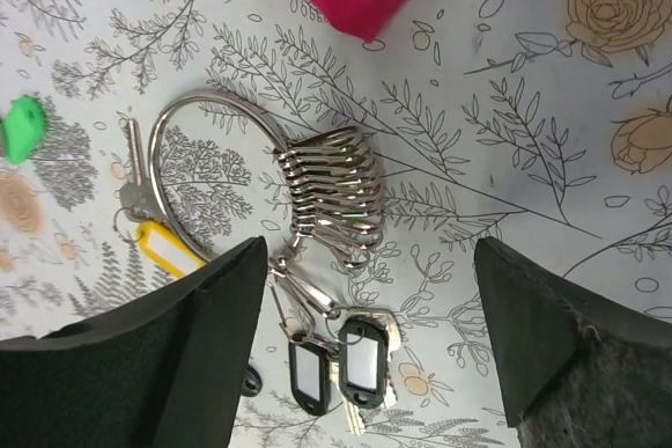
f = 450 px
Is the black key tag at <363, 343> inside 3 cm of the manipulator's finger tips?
no
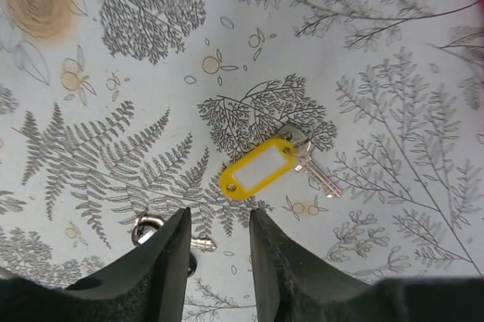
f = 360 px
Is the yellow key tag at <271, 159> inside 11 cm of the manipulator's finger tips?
yes
